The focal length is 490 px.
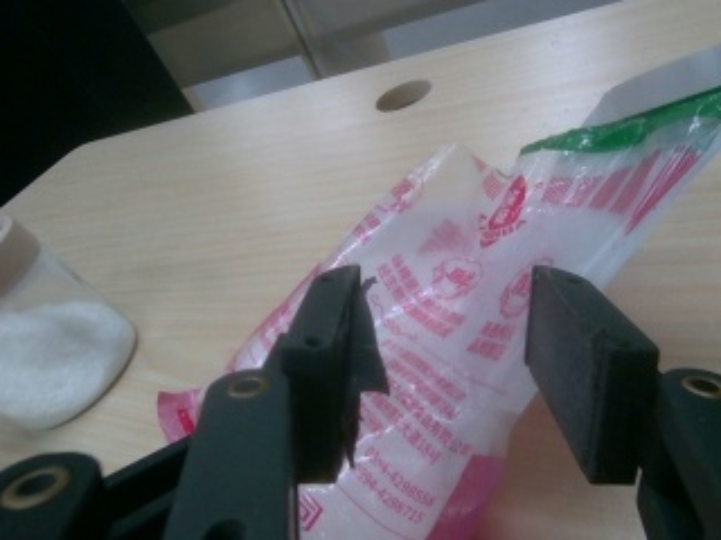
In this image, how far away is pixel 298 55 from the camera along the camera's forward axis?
70.62 inches

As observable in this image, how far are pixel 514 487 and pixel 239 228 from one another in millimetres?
264

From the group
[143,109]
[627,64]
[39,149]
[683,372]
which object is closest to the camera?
[683,372]

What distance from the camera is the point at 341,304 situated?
0.276 feet

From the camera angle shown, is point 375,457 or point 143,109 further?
point 143,109

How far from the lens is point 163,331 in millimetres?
304

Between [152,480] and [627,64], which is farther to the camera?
[627,64]

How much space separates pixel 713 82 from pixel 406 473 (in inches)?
4.61

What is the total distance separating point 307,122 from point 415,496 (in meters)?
0.387

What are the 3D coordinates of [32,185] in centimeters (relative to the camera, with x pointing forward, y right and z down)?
(64.8, -41.0, -10.6)

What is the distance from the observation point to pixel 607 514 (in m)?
0.142

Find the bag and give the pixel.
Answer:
(625, 169)

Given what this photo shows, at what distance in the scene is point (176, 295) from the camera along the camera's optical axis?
327 millimetres

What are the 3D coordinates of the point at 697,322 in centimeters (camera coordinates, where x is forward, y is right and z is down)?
(17.1, 12.5, 2.0)

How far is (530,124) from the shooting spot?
30.5 cm

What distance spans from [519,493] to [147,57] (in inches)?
57.95

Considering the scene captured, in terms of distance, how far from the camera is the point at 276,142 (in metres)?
0.447

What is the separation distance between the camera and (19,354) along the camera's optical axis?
0.250 metres
